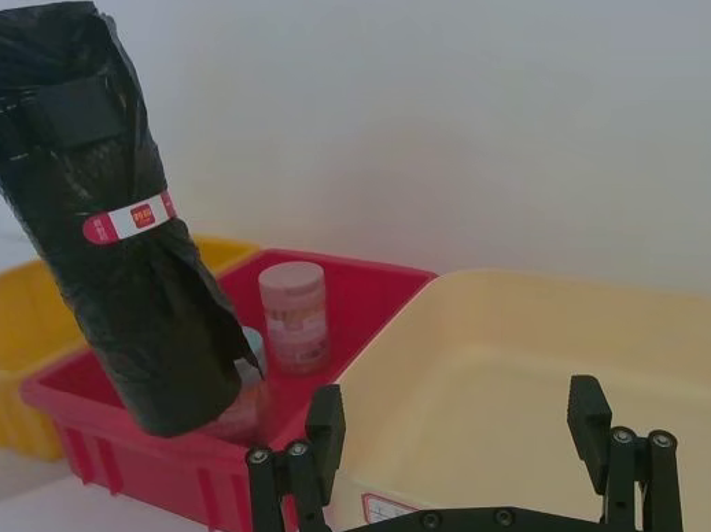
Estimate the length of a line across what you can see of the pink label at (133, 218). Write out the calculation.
Physical span ≈ 2.9 cm
Edges: (84, 235), (172, 205)
Span in pixels = √((172 - 84)² + (235 - 205)²) = 93 px
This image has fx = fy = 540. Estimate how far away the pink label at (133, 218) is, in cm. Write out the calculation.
Depth = focal length × physical span / span in pixels = 540 × 2.9 / 93 = 16.8 cm
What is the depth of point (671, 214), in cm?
43.0
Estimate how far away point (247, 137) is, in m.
0.529
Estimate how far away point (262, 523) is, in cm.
13.1
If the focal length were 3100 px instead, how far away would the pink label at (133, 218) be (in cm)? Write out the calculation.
Depth = focal length × physical span / span in pixels = 3100 × 2.9 / 93 = 96.7 cm
